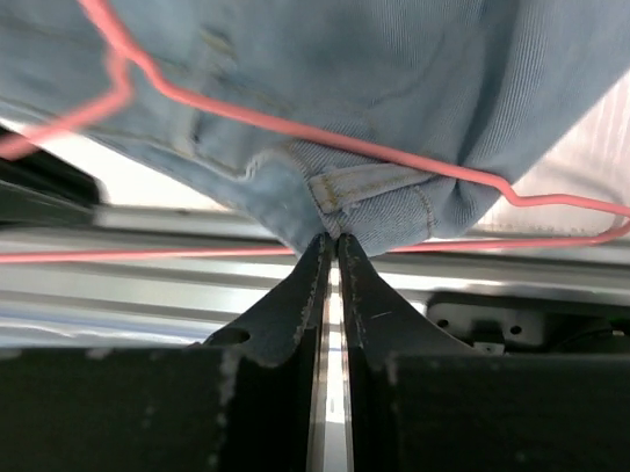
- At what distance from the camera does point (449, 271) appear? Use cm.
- ~25.8 cm
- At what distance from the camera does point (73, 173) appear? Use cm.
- ~19.0 cm
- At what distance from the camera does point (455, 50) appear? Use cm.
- ~19.0 cm
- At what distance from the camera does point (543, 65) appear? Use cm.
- ~17.3 cm
